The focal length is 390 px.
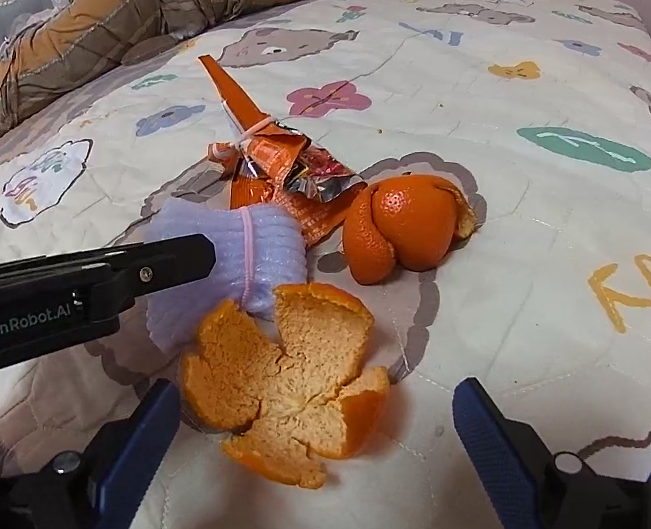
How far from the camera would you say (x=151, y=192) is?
10.92 inches

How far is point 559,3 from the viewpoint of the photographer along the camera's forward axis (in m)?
0.699

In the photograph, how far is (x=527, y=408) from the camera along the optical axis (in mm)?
117

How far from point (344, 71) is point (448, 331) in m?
0.345

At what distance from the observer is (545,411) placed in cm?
11.4

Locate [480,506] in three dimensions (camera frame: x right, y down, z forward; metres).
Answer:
(0.049, 0.075, 0.097)

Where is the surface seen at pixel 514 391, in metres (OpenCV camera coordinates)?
(0.068, 0.045, 0.123)

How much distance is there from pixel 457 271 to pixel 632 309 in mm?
87

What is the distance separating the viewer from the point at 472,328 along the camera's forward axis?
147 millimetres

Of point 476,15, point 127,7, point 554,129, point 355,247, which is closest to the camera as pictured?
point 355,247

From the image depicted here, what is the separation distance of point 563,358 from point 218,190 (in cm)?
22.8

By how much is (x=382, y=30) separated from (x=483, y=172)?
1.327 ft

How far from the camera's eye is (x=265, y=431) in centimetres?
13.1

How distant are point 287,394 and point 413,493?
59 mm

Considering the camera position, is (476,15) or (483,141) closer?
(483,141)

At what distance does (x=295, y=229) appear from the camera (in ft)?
0.594

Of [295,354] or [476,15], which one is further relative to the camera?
[476,15]

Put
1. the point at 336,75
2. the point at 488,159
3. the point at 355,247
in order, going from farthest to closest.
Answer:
the point at 336,75
the point at 488,159
the point at 355,247

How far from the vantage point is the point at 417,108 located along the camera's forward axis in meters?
0.297

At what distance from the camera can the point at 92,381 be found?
0.527ft

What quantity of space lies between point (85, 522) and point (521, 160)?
0.870 ft

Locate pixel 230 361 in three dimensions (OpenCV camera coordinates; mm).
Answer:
(-35, 36, 138)
